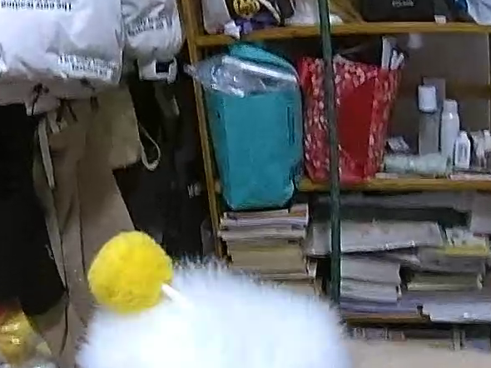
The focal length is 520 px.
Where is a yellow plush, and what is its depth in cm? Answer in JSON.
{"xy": [126, 276], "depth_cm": 9.3}
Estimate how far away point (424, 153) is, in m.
1.055
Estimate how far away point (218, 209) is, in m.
1.123
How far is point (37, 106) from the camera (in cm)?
90.2
